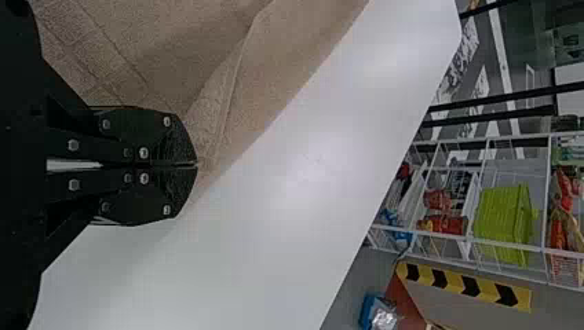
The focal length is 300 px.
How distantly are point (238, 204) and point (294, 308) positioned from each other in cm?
16.3

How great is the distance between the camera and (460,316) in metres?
2.15

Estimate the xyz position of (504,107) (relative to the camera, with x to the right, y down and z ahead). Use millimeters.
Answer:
(3470, -931, 4937)

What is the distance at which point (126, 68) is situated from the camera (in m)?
0.26

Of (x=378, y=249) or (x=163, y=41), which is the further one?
(x=378, y=249)

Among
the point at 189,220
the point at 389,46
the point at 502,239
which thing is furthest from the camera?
the point at 502,239

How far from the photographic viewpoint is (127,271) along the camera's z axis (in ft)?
0.83

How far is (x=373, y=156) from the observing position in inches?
20.99

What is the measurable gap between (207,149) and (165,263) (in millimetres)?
115

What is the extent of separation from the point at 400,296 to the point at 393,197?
883 mm

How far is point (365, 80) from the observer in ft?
1.74

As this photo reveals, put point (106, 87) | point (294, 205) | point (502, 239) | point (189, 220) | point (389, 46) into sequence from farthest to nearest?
point (502, 239) → point (389, 46) → point (294, 205) → point (189, 220) → point (106, 87)

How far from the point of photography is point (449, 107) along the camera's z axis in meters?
2.13

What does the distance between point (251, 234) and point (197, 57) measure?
20.4cm

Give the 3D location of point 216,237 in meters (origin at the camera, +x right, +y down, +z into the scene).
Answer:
(-0.085, 0.078, 0.317)

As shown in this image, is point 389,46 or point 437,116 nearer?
point 389,46

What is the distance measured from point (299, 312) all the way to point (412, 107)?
0.47 meters

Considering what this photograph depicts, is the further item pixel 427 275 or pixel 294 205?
pixel 427 275

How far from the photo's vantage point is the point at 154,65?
27.9cm

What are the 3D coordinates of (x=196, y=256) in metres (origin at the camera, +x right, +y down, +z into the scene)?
(-0.101, 0.094, 0.300)

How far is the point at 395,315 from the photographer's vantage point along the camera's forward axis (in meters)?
1.89

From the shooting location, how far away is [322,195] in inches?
17.19

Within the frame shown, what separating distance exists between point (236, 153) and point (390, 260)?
211.4 centimetres
